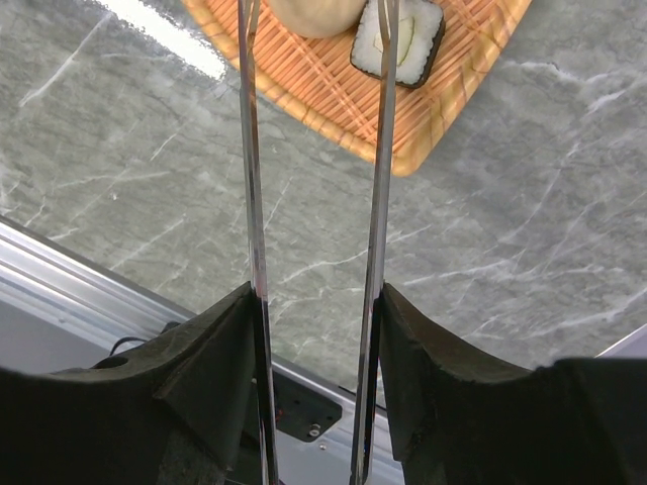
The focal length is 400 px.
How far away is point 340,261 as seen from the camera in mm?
323

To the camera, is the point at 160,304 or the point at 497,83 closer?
the point at 497,83

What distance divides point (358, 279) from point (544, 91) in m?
0.187

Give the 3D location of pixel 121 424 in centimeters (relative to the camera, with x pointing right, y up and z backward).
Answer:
(-2.9, -2.6, -5.5)

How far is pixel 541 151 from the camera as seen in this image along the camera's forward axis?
0.868ft

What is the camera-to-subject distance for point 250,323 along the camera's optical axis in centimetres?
12.9

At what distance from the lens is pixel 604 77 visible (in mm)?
239

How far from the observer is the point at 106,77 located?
261mm

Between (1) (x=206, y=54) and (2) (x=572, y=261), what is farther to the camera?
(2) (x=572, y=261)

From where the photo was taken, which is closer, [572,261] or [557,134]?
[557,134]

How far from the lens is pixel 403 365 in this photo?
3.52 inches

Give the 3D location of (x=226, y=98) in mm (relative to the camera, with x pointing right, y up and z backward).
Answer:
(-69, 94, -263)

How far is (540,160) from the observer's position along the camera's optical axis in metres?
0.268

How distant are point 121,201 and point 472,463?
319 mm

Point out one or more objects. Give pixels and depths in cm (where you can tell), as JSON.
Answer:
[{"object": "orange tray", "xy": [445, 111], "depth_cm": 22.1}, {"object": "beige ball", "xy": [313, 12]}]

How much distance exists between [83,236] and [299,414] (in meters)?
0.269

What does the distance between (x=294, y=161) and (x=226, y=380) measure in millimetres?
202

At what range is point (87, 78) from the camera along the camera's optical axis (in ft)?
0.860
